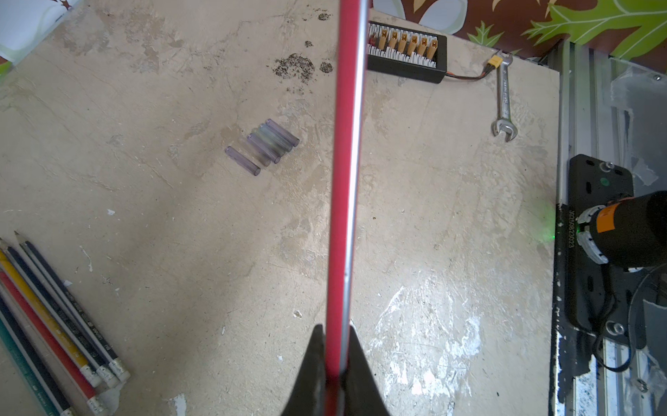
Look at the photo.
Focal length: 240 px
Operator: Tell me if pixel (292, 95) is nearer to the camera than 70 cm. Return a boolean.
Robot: True
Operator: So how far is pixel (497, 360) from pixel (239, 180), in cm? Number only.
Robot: 32.1
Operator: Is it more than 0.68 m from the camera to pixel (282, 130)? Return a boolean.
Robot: False
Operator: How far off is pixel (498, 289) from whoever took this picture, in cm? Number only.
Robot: 25.4
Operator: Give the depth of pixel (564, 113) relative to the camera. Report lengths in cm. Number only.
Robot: 33.3
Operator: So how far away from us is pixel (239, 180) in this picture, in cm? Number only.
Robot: 27.3
